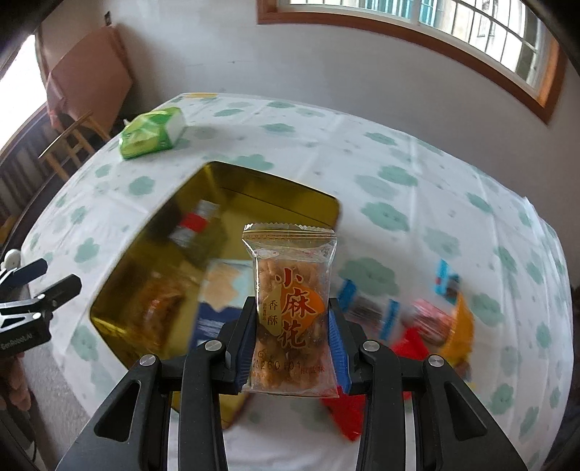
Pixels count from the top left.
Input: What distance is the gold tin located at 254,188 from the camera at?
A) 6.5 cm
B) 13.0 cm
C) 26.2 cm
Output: C
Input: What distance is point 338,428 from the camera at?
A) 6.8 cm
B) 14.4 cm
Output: B
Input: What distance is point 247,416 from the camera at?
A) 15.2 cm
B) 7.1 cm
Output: A
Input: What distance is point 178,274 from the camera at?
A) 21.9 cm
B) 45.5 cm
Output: A
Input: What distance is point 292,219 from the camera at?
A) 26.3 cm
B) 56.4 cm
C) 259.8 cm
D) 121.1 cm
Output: A
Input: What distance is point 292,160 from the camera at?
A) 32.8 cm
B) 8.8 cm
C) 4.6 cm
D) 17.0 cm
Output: A
